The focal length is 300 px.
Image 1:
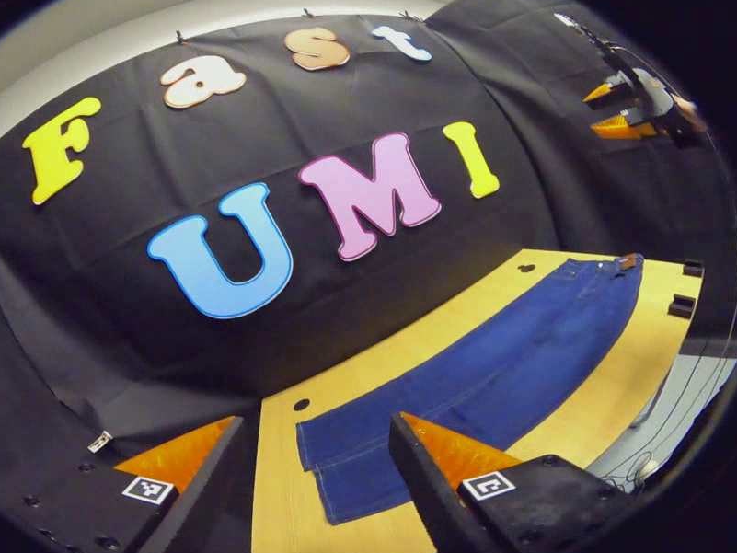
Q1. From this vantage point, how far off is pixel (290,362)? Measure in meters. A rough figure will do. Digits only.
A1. 0.78

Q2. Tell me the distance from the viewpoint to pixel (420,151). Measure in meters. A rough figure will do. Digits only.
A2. 0.82

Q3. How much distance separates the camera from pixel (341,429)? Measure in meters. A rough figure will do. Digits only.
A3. 0.56

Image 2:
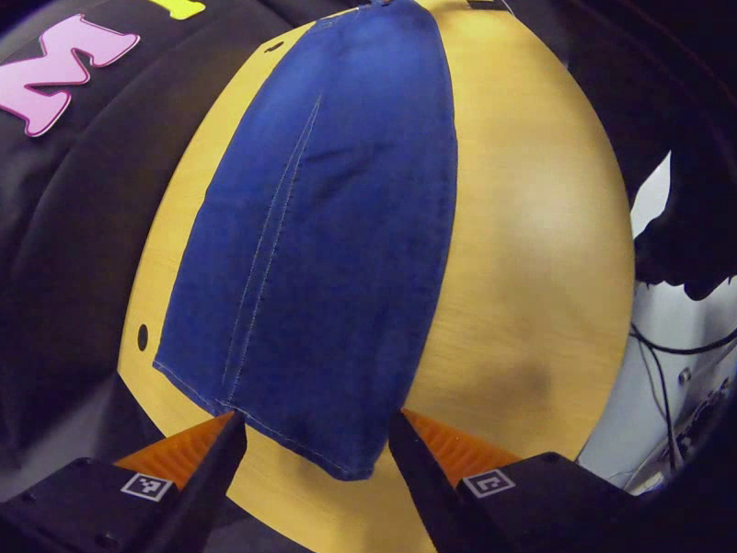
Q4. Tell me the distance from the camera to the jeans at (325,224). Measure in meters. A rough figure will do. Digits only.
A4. 0.25

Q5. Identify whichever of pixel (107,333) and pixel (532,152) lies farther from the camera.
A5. pixel (107,333)

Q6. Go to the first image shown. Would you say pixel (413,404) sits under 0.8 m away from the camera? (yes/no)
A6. yes

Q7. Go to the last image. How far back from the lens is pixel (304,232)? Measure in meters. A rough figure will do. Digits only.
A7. 0.26

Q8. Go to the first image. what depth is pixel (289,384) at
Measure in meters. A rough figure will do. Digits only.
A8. 0.79

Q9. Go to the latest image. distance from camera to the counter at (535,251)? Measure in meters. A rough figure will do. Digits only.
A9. 0.17

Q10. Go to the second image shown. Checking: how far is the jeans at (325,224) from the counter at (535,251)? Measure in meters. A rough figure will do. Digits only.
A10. 0.17

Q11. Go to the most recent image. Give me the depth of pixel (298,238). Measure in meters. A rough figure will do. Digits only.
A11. 0.26

